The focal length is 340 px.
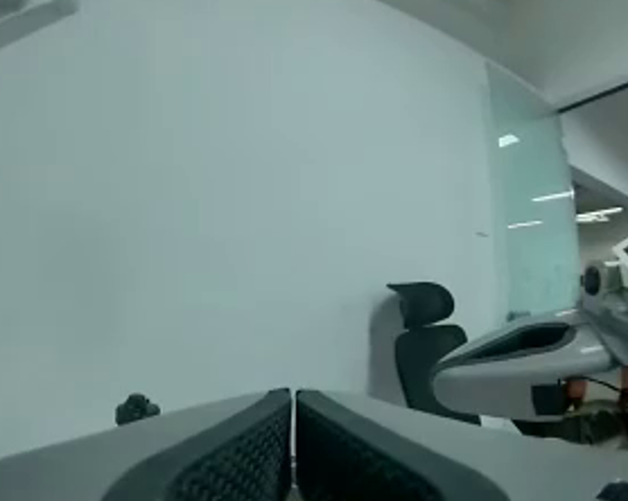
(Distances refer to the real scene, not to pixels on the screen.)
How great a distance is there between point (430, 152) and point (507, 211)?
0.617 metres

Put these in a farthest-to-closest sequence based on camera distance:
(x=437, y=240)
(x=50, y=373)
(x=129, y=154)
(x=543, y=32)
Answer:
(x=543, y=32) > (x=437, y=240) > (x=129, y=154) > (x=50, y=373)

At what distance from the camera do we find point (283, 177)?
48.49 inches

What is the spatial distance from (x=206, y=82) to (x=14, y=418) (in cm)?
127.4

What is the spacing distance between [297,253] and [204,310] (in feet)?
1.242

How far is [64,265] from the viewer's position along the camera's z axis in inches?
33.37

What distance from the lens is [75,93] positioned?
91.8 cm

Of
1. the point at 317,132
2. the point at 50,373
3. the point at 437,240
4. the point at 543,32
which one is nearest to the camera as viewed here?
the point at 50,373

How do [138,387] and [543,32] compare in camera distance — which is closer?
[138,387]

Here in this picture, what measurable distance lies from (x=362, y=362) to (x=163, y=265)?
2.618 ft

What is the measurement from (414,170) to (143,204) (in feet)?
3.899

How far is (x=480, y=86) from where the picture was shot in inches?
79.74

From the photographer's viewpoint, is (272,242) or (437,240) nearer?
(272,242)

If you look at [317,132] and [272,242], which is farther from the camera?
[317,132]

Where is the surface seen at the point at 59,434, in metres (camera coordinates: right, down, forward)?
(-0.711, 0.535, 0.762)

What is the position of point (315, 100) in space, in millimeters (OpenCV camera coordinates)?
(9, -634, 1364)

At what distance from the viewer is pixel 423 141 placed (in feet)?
5.372

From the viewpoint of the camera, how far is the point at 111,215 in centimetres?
93.3

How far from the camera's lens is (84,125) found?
3.030 ft

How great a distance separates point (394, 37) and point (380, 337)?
160.3 centimetres

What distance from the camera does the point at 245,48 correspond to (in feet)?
4.094

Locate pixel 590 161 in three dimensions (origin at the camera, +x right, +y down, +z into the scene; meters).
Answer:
(2.310, -0.716, 2.386)

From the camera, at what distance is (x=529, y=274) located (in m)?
1.838
